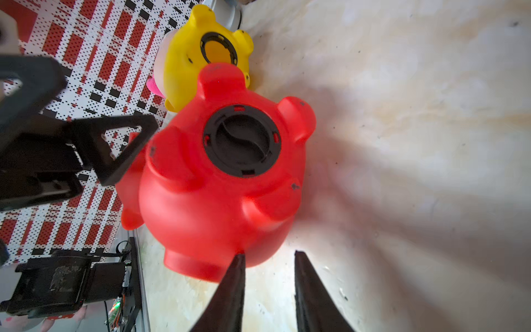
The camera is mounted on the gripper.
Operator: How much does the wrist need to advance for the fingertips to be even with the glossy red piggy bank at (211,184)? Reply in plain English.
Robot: The approach depth from the fingertips to the glossy red piggy bank at (211,184) is about 1.3 cm.
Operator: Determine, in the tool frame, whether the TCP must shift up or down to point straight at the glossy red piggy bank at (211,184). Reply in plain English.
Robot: For pointing at the glossy red piggy bank at (211,184), the required vertical shift in gripper coordinates is up.
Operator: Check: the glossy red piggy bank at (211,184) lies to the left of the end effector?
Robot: Yes
